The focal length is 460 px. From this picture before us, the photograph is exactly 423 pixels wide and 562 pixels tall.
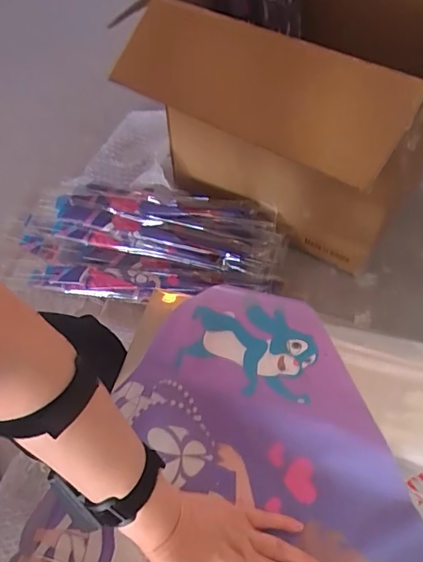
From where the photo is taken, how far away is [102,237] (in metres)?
1.173

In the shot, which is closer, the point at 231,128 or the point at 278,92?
the point at 278,92

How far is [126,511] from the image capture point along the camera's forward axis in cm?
38.7

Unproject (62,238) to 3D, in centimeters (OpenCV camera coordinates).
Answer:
(-38.6, -10.9, 120.4)

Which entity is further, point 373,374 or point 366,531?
point 373,374

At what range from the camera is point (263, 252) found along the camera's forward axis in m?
1.160

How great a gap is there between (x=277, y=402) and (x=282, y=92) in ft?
2.537

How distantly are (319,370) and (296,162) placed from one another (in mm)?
751

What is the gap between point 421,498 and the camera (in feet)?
1.491

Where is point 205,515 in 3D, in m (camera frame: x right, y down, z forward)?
(-0.006, 0.222, 0.432)

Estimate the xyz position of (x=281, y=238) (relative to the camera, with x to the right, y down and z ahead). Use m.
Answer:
(0.172, -0.106, 1.157)

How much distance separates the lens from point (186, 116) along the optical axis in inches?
50.20

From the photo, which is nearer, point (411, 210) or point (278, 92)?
point (278, 92)

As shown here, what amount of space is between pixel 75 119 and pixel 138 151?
27.6 centimetres

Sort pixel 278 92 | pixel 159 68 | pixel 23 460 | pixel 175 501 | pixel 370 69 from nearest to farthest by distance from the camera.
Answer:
1. pixel 175 501
2. pixel 370 69
3. pixel 23 460
4. pixel 278 92
5. pixel 159 68

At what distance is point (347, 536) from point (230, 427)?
0.153 metres

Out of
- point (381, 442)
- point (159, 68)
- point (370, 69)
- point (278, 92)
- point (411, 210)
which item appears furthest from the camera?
point (411, 210)

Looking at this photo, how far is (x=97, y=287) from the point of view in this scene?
3.666 ft

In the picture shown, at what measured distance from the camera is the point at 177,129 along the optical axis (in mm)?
1334

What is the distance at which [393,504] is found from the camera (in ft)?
1.488

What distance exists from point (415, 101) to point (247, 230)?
0.468m

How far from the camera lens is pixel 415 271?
3.849ft

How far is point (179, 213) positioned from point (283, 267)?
0.973ft
